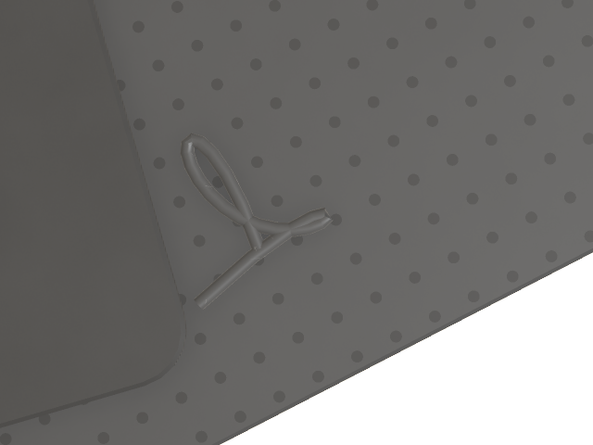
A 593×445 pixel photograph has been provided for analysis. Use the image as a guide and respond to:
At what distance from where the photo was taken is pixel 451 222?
2.169 feet

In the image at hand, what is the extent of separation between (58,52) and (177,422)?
174 millimetres

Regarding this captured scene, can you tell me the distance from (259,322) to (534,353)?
869mm

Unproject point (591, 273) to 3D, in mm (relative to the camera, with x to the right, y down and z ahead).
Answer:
(299, 52, 1487)

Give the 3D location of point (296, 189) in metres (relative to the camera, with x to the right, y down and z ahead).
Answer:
(0.000, -0.015, 0.661)

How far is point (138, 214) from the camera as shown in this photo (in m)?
0.651

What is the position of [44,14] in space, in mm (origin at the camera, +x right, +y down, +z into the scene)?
(-112, -93, 652)

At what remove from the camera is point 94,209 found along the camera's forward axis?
651 millimetres

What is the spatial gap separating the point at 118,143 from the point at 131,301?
7.1cm

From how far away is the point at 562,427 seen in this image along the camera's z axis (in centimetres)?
148.5

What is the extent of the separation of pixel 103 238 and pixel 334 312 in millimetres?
109

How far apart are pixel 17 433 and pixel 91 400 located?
0.127ft

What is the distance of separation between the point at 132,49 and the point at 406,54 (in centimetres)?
12.4

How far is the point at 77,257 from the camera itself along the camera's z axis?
0.651 m

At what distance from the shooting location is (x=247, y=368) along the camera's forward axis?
660 millimetres

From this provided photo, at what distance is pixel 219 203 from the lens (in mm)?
655

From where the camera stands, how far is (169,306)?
2.135 ft

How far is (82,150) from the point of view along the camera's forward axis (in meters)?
0.651
